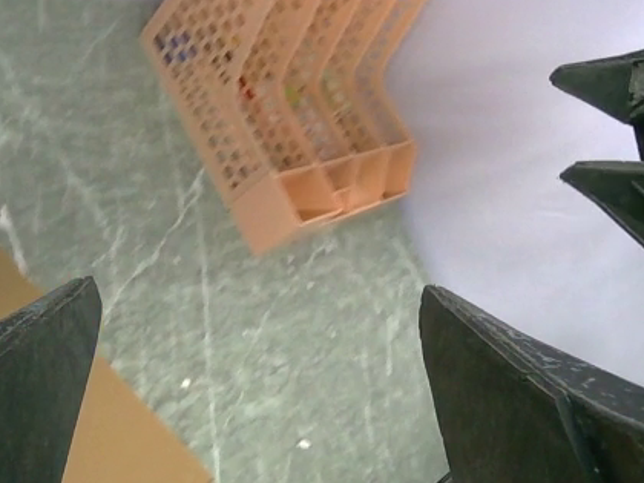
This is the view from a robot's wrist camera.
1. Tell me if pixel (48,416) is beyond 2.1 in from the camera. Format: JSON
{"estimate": true}
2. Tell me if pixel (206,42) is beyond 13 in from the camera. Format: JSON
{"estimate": true}
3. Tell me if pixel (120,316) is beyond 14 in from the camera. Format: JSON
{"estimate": true}
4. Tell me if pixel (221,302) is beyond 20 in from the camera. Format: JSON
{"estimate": true}
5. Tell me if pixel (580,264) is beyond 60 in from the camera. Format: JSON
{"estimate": false}
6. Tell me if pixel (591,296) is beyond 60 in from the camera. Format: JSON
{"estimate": false}
